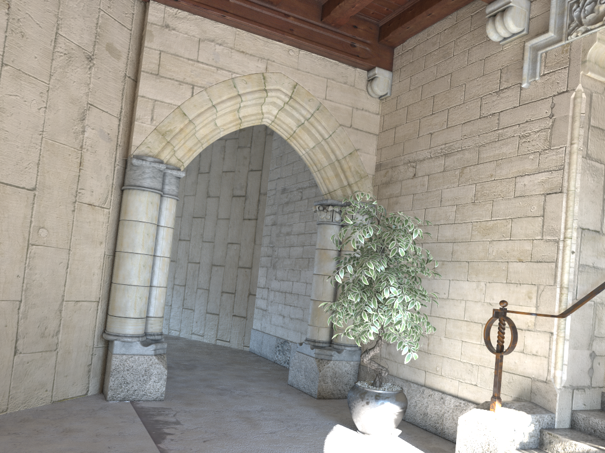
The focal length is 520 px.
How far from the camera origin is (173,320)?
25.5 feet

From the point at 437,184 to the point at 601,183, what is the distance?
3.85 feet

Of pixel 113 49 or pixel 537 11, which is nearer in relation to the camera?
pixel 537 11

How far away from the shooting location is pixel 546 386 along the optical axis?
296cm

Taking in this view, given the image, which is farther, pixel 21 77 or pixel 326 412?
pixel 326 412

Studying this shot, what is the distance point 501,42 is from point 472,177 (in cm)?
91

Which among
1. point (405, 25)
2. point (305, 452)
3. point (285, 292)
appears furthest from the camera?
point (285, 292)

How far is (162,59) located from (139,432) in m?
2.64

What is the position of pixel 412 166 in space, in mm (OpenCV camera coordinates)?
(900, -697, 4297)

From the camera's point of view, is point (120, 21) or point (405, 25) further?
point (405, 25)

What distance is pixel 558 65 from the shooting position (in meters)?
3.15

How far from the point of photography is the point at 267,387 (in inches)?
185

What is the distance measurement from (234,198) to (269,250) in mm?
1088

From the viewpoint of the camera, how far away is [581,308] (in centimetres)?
298

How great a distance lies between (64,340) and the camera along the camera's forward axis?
3.53 meters

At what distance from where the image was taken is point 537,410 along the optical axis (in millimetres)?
2899

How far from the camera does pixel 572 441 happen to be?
2656 millimetres

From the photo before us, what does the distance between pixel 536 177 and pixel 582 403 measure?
135cm

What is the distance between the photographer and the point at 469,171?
12.1 feet

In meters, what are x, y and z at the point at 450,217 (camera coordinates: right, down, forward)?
(1.08, -0.24, 3.82)

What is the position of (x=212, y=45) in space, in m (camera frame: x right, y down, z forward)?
(-0.70, -1.61, 4.10)

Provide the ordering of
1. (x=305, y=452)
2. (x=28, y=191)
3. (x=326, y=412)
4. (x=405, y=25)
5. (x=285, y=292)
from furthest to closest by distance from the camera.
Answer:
(x=285, y=292)
(x=405, y=25)
(x=326, y=412)
(x=28, y=191)
(x=305, y=452)

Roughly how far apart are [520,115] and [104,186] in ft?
9.47
